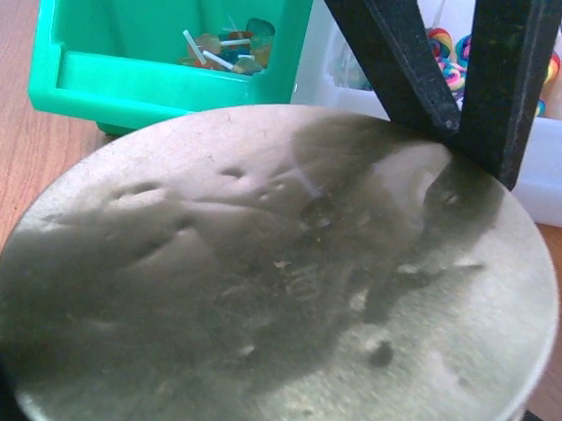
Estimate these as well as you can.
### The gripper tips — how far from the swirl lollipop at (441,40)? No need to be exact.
242 millimetres.

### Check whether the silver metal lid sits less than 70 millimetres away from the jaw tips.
Yes.

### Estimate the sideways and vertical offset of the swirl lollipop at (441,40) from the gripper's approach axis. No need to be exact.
Right by 102 millimetres, up by 79 millimetres.

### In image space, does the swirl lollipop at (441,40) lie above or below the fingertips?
Above.

